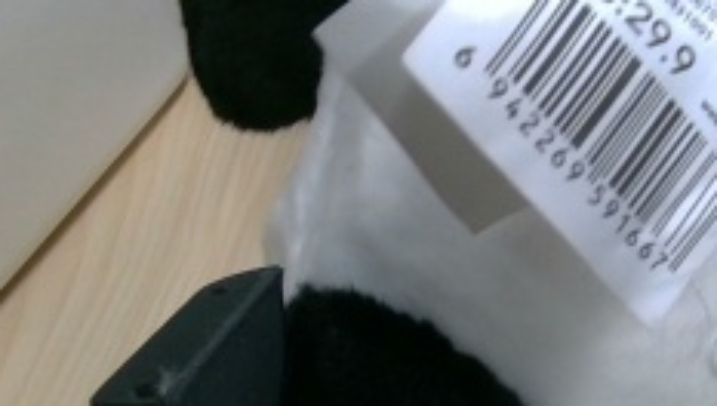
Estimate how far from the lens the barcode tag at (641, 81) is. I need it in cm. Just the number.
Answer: 9.0
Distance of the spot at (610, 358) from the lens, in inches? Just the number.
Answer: 3.9
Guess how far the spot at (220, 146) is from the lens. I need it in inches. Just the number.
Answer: 15.2
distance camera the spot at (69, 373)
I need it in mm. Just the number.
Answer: 308
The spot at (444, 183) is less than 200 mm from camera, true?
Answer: yes
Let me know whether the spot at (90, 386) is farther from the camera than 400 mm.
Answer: no
